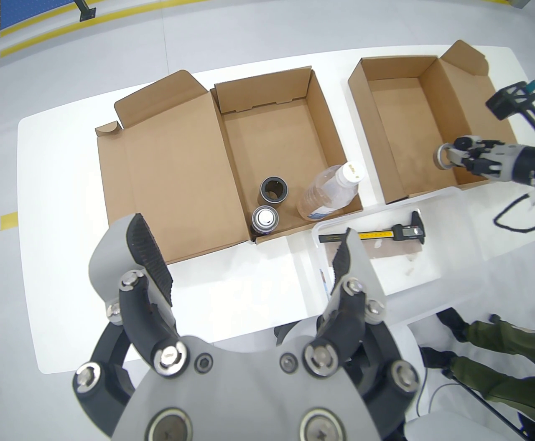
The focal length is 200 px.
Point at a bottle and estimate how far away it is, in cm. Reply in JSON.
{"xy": [335, 187], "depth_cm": 27.6}
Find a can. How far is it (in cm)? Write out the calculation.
Position in the image: (264, 219)
Edges: (251, 220), (278, 223)
Apparent span = sqrt((278 - 251)**2 + (223 - 220)**2) = 27 px
Physical span ~ 4.4 cm
Distance = focal length * physical span / apparent span = 200 * 4.4 / 27 = 32.6 cm
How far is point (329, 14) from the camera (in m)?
1.476
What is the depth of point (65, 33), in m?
1.393
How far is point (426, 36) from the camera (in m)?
1.492
